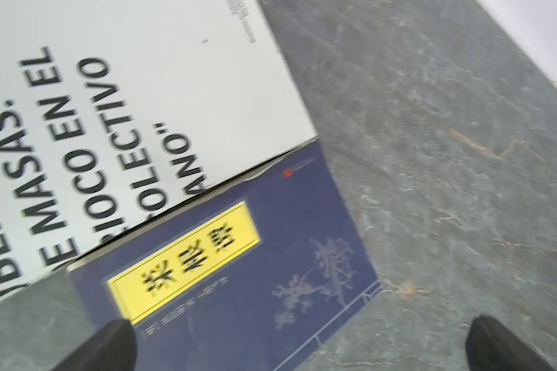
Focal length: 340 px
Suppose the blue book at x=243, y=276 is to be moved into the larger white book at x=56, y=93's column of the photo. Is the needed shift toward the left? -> yes
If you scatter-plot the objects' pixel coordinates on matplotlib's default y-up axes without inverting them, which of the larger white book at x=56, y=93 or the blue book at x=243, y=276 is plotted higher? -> the blue book
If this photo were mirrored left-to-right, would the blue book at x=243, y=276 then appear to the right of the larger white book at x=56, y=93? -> no
